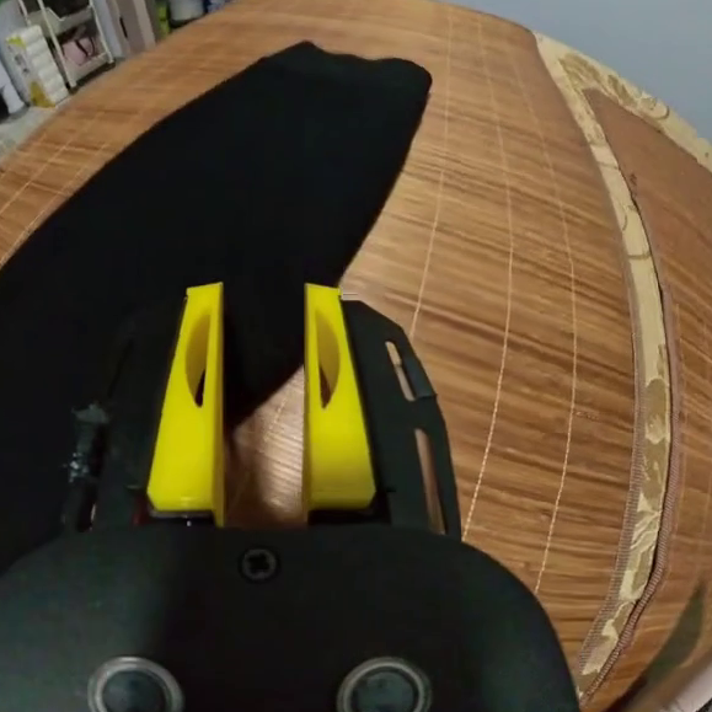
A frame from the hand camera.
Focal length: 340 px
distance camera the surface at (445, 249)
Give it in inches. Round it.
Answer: 11 inches
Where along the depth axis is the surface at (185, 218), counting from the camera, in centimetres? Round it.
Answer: 23 centimetres
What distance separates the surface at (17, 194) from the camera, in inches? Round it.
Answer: 10 inches
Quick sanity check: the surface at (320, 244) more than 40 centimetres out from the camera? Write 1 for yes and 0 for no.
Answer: 0
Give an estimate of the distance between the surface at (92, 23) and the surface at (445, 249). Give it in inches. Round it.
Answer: 104 inches
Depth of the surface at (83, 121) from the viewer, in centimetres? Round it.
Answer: 31 centimetres
